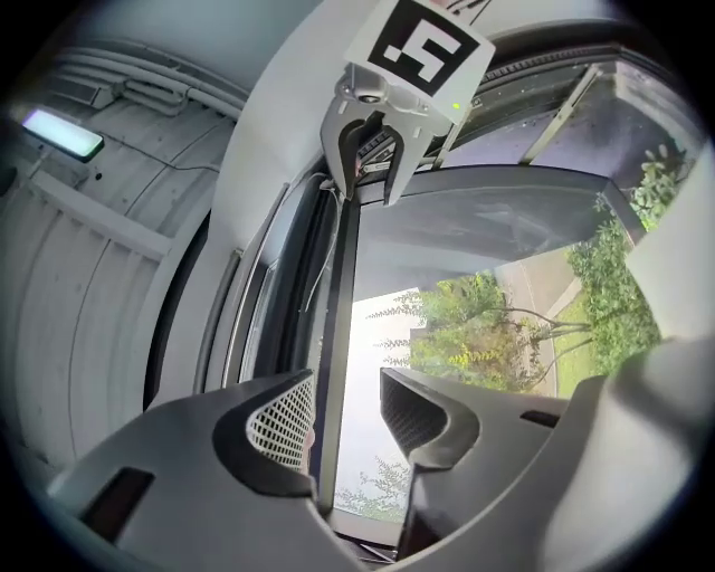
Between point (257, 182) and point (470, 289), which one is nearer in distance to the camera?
point (470, 289)

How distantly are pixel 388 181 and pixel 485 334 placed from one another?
0.246m

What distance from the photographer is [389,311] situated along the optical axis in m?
0.274

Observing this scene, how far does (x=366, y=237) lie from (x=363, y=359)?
0.812ft

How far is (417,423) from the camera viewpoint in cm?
7.2

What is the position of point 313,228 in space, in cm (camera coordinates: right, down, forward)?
(-7.9, -10.5, 29.6)

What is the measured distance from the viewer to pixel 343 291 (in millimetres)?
290

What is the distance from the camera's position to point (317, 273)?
10.37 inches

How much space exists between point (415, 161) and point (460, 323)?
22.3 centimetres

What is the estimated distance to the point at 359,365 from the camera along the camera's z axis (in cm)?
25.4

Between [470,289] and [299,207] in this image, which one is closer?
[470,289]

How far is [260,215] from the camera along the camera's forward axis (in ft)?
1.848

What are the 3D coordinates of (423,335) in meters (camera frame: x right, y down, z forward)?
(0.102, 0.075, 0.241)

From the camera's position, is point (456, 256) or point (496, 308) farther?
point (456, 256)

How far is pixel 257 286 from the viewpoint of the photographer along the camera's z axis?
0.877m

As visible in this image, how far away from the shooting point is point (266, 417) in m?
0.061

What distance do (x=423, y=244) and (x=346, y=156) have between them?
21.6 cm

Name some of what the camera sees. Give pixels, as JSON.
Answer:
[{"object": "pale ribbed ceiling", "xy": [101, 278]}]
